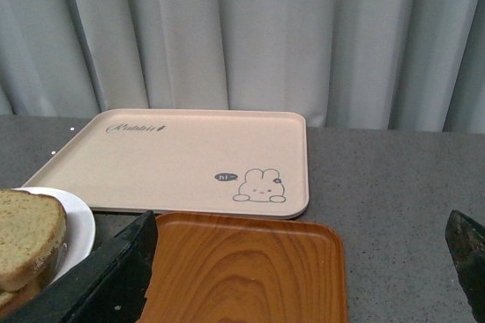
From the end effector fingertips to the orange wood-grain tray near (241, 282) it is 0.27 metres.
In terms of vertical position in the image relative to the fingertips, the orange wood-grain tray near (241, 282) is further down.
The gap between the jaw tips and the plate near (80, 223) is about 0.35 metres.
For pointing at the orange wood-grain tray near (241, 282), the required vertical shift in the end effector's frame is down.
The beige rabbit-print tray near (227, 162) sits 0.43 metres from the gripper's fingertips.
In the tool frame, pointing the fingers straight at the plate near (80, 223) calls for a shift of 0.21 metres to the left and 0.20 metres down.
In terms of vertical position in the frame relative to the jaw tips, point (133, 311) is further down.
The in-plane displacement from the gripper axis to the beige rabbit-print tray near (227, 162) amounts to 0.07 metres to the left and 0.22 metres down.
